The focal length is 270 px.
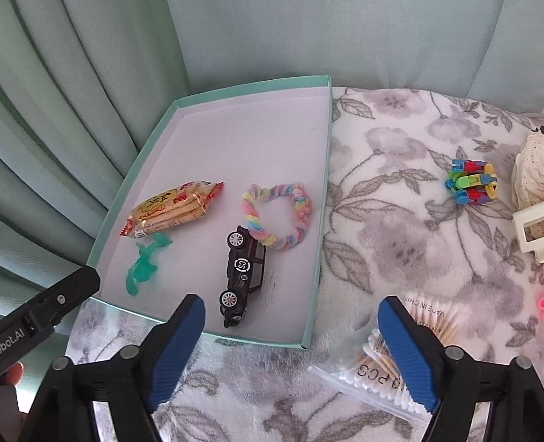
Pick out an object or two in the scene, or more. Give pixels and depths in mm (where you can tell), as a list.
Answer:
- shallow teal cardboard box (319, 197)
- yellow-and-red wrapped cracker packet (172, 208): 229 mm
- grey-and-white floral fleece blanket (393, 162): 234 mm
- pastel fuzzy scrunchie ring (278, 214)
- black toy car (243, 275): 181 mm
- translucent green plastic dragonfly toy (144, 262): 224 mm

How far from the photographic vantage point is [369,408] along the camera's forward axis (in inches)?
5.37

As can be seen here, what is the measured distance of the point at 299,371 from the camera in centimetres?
16.4

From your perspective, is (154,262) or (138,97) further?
(138,97)

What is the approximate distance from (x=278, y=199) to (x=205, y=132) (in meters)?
0.166

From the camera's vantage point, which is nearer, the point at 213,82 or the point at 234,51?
the point at 234,51

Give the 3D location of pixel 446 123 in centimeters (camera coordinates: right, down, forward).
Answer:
(19.7, -11.3, 24.3)

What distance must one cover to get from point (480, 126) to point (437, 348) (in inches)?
11.57

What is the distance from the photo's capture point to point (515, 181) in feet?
0.518

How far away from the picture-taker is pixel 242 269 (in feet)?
0.599

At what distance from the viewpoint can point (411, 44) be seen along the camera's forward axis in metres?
0.224

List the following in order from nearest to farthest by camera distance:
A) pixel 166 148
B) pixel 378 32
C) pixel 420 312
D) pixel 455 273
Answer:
pixel 420 312, pixel 455 273, pixel 378 32, pixel 166 148

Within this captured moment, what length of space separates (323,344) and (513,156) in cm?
28.0

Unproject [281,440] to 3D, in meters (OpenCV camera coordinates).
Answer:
(0.004, 0.151, 0.138)

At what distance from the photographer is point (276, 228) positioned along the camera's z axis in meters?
0.228

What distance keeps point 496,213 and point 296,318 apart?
0.200 m

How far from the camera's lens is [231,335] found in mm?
189

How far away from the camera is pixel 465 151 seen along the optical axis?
21.8 cm
